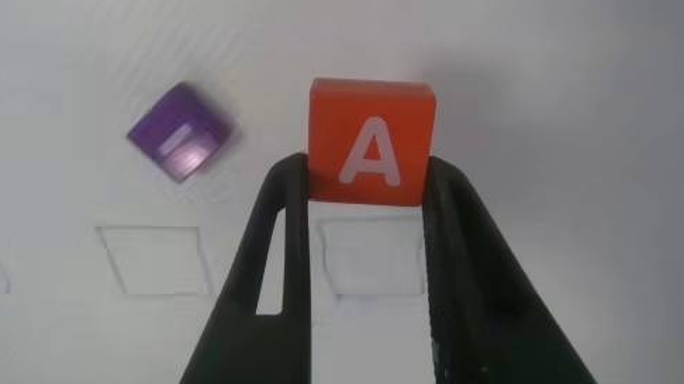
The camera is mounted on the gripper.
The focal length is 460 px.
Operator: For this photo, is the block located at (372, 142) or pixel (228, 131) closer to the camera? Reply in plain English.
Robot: The block located at (372, 142) is in front.
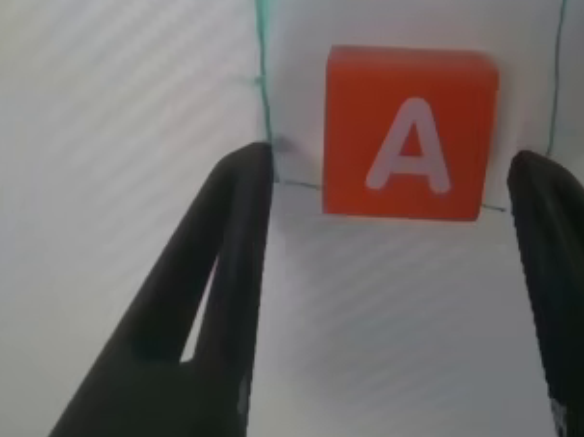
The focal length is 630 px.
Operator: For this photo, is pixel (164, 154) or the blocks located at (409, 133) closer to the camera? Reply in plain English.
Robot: The blocks located at (409, 133) is in front.
